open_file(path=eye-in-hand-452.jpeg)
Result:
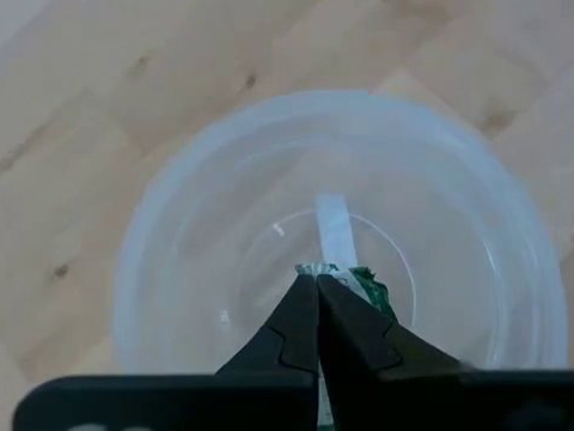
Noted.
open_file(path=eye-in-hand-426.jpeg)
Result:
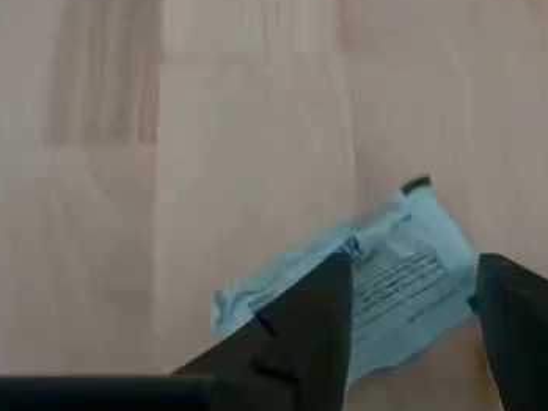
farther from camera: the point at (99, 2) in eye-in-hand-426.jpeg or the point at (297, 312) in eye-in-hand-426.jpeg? The point at (99, 2) in eye-in-hand-426.jpeg.
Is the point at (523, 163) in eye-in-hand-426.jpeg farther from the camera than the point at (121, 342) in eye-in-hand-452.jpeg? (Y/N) N.
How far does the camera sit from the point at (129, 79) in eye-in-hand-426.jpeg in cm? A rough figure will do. 14 cm.
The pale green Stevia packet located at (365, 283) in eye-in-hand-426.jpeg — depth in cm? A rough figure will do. 11 cm.
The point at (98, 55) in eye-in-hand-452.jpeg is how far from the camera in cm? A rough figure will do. 18 cm.
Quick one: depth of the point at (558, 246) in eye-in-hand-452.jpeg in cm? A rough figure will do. 14 cm.
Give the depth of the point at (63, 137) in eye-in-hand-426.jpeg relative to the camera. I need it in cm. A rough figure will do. 14 cm.
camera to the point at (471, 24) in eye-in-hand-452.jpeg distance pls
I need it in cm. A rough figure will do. 16 cm.
